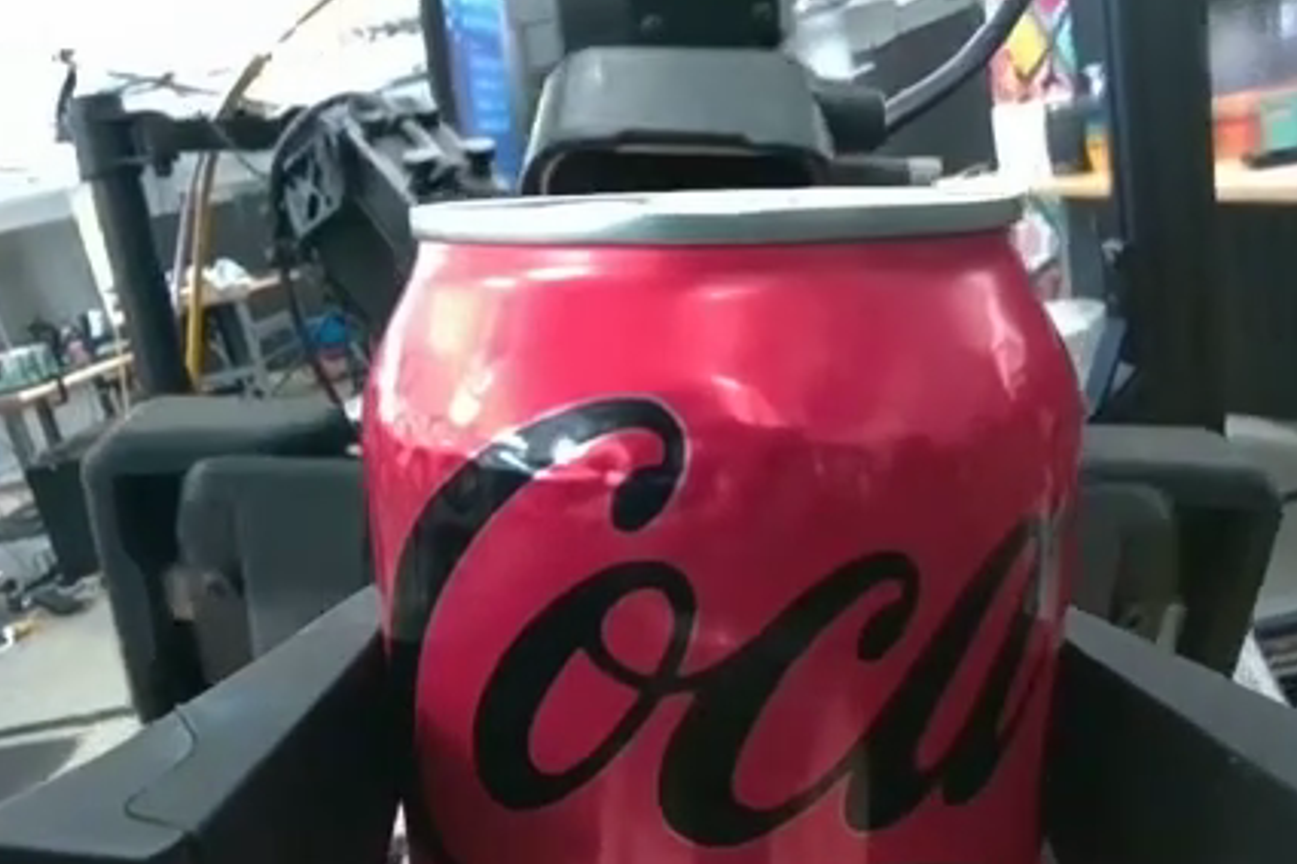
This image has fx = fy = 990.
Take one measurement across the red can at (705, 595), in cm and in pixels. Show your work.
Physical span ≈ 5.6 cm
Endpoints: (386, 595), (1066, 595)
Span in pixels = 1066 - 386 = 680 px
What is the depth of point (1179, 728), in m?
0.075
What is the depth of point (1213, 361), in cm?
45.6
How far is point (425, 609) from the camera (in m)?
0.078
